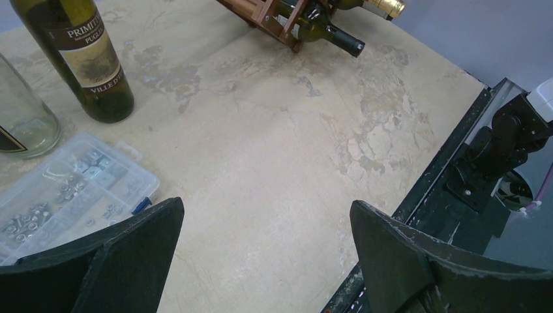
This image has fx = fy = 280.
To get the wine rack at <259, 13> to the position of the label at <81, 42>, move it in camera terms 199 mm left, 65 mm down and 64 mm back.
To reach the bottle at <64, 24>, the wine rack at <259, 13> would have to move horizontally in the image, toward the left.
